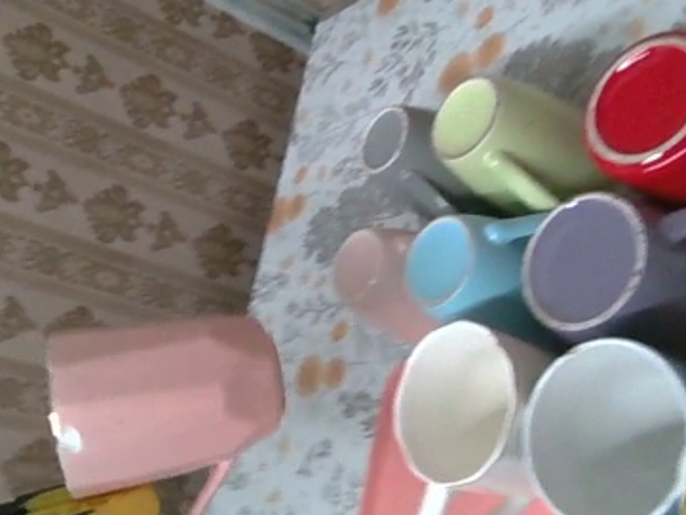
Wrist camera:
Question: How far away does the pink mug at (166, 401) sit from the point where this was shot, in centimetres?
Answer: Depth: 34.5 cm.

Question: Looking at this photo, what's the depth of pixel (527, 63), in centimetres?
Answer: Approximately 58.5 cm.

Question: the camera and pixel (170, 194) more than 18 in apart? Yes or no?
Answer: yes

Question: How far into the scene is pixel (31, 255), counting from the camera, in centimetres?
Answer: Around 76.8 cm.

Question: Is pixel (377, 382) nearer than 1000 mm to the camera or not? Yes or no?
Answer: yes

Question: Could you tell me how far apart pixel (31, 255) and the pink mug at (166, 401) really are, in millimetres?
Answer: Estimated: 494 mm.

